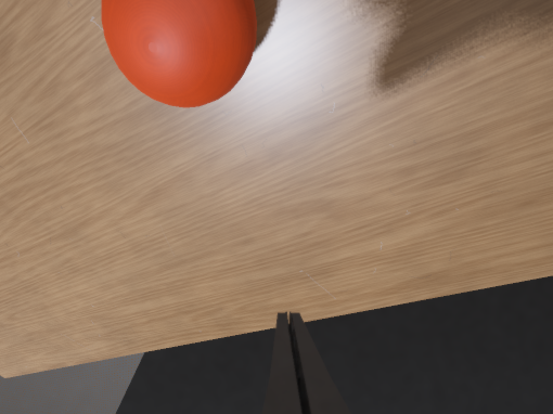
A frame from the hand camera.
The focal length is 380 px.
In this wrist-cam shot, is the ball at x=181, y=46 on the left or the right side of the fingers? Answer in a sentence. Aligning the TCP with the ball at x=181, y=46 requires a shift to the left.
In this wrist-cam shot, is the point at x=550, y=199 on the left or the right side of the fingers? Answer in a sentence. Aligning the TCP with the point at x=550, y=199 requires a shift to the right.
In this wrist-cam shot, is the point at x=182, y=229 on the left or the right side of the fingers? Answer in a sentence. Aligning the TCP with the point at x=182, y=229 requires a shift to the left.
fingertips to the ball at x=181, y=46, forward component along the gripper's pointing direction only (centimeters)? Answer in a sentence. Along the gripper's pointing direction, the ball at x=181, y=46 lies ahead of the fingertips by 7.2cm.
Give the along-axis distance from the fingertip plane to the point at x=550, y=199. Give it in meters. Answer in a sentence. The forward distance from the fingertips along the approach axis to the point at x=550, y=199 is 0.129m.
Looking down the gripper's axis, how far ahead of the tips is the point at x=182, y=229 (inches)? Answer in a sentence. The along-axis distance from the fingertips to the point at x=182, y=229 works out to 7.6in.
